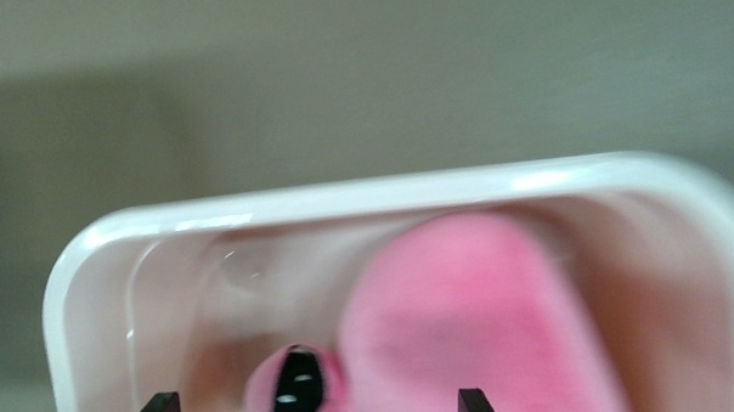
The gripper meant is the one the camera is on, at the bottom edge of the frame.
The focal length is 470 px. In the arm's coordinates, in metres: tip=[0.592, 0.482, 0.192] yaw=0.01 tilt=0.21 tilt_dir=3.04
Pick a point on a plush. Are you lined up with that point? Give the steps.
Plush: pixel (463, 304)
Going straight down, the gripper lands at: (374, 308)
Offset right in the image ≈ 0.052 m
Offset up in the image ≈ 0.005 m
Image right, in the arm's axes = (cos(yaw), sin(yaw)) = (cos(0.01), sin(0.01)) = (1.000, 0.010)
Image up, in the arm's axes = (-sin(yaw), cos(yaw)) = (-0.010, 1.000)
Move = offset right × image right + offset up × image up = 0.052 × (1.000, 0.010) + 0.005 × (-0.010, 1.000) = (0.052, 0.006) m
Goal = tip + move = (0.592, 0.482) + (0.052, 0.006) = (0.644, 0.488) m
Length of the move = √(0.052² + 0.006²) = 0.052 m
Lined up (within 0.02 m)? 0.052 ≥ 0.02, so no
